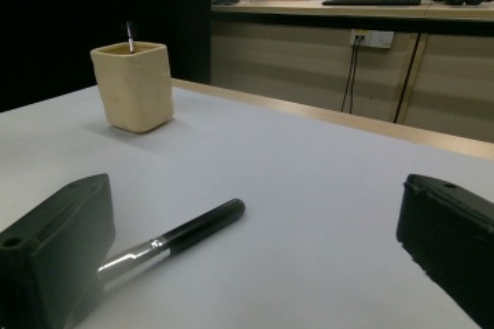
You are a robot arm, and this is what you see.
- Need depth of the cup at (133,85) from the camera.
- 0.380 metres
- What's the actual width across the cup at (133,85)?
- 0.097 metres
